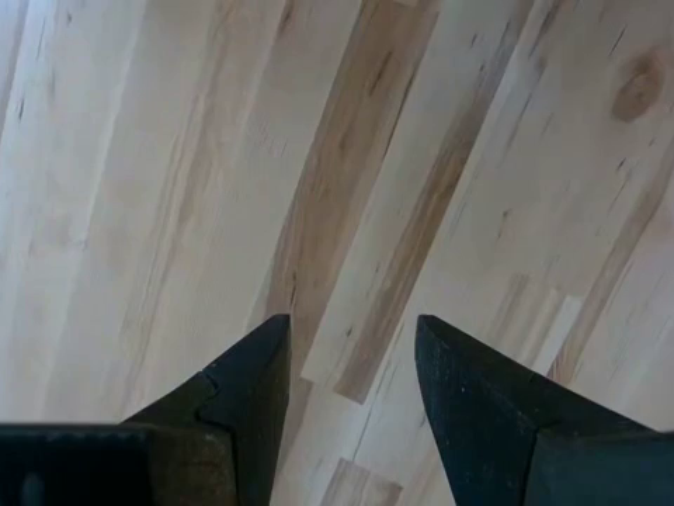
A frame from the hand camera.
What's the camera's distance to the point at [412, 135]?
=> Approximately 10.4in.
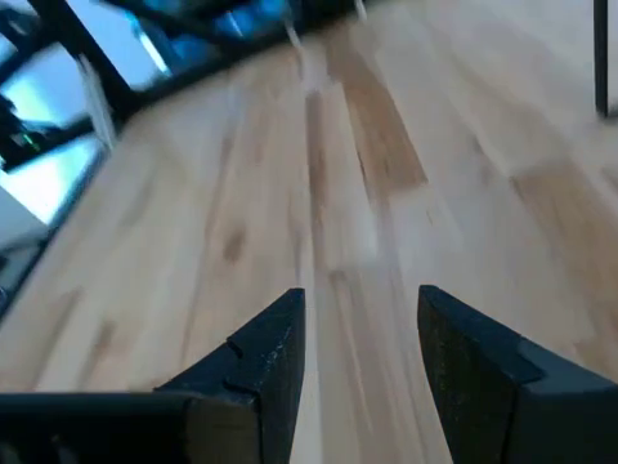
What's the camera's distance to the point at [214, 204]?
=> Approximately 15.3in.
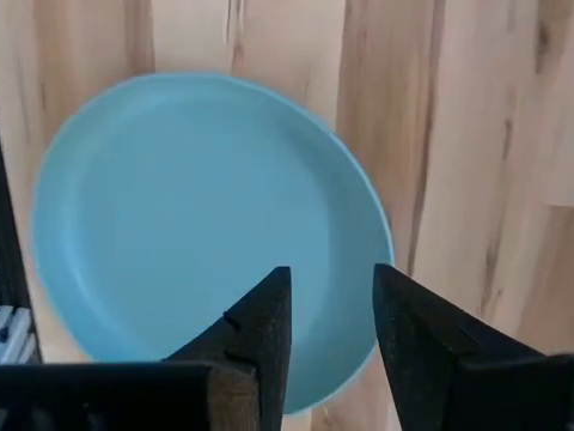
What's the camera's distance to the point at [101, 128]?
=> Approximately 7.7in.
